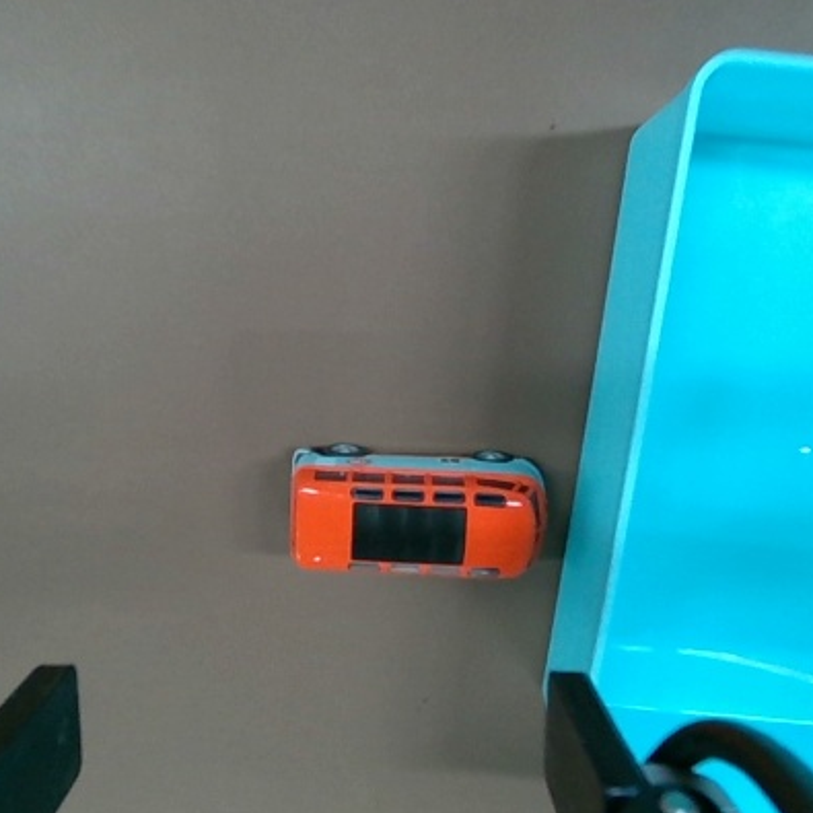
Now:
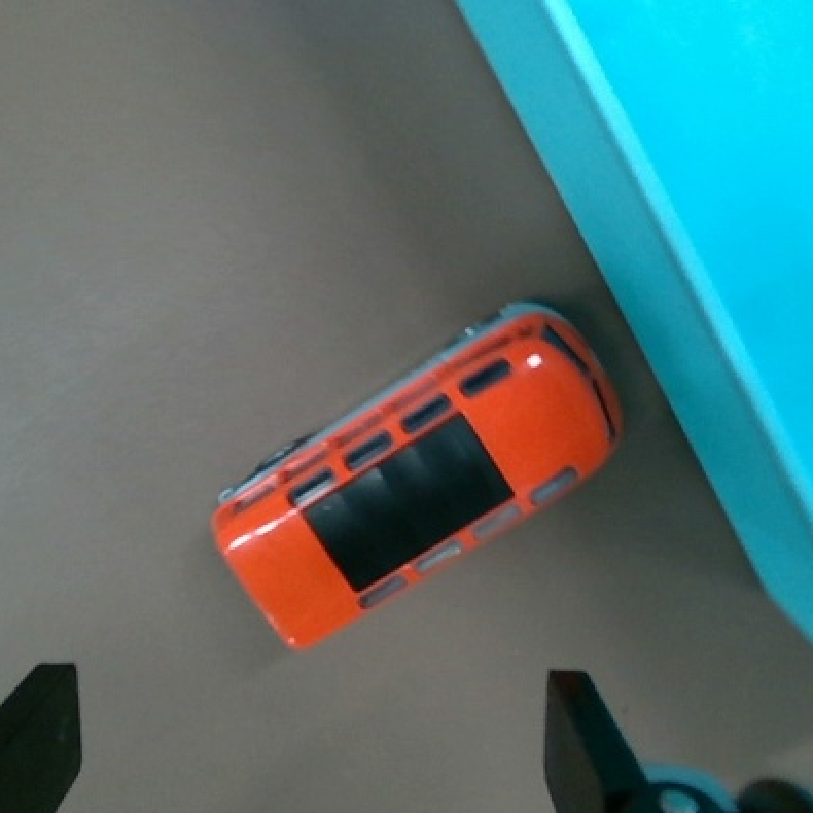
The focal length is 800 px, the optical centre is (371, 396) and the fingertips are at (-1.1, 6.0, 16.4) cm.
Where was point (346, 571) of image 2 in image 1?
[354, 545]
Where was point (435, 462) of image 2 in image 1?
[438, 523]
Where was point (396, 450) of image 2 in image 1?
[423, 506]
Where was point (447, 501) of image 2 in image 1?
[430, 545]
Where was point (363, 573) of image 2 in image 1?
[361, 552]
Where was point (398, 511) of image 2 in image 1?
[402, 534]
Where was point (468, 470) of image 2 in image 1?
[450, 537]
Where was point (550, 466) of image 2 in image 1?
[490, 562]
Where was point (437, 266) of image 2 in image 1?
[498, 406]
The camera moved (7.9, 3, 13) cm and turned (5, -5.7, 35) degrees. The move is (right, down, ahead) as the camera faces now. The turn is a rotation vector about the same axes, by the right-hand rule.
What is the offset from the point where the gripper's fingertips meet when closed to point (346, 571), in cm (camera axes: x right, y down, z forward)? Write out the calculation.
In image 1: (354, 545)
Lens distortion: small
With the camera's turn undone = (354, 545) rotated by (-5, 5.7, -35) degrees = (542, 574)
Parallax in x = 542 - 346 = 196 px
Pixels from centre = 542 - 371 = 171 px
Depth = (focal length × move right - pixels from centre × move ahead) / parallax = (800 × 7.9 - 171 × 13) / 196 = (6320 - 2223) / 196 = 4097 / 196 = 20.9 cm
Right of the camera = (x - centre x) × depth / focal length = (346 - 371) × 20.9 / 800 = -0.7 cm
Down from the camera = (y - centre y) × depth / focal length = (571 - 396) × 20.9 / 800 = 4.6 cm
Offset = (right, down, depth) - fingertips = (-0.7, 4.6, 20.9) - (-1.1, 6.0, 16.4) = (0.4, -1.4, 4.5) cm
Would closing now pinch that exact spot? no
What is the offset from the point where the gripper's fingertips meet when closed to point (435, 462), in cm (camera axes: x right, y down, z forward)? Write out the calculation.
In image 1: (438, 523)
Lens distortion: small
With the camera's turn undone = (438, 523) rotated by (-5, 5.7, -35) degrees = (600, 506)
Parallax in x = 600 - 435 = 165 px
Pixels from centre = 600 - 371 = 229 px
Depth = (focal length × move right - pixels from centre × move ahead) / parallax = (800 × 7.9 - 229 × 13) / 165 = (6320 - 2977) / 165 = 3343 / 165 = 20.3 cm
Right of the camera = (x - centre x) × depth / focal length = (435 - 371) × 20.3 / 800 = 1.6 cm
Down from the camera = (y - centre y) × depth / focal length = (462 - 396) × 20.3 / 800 = 1.7 cm
Offset = (right, down, depth) - fingertips = (1.6, 1.7, 20.3) - (-1.1, 6.0, 16.4) = (2.7, -4.3, 3.9) cm
Would closing now pinch that exact spot? no
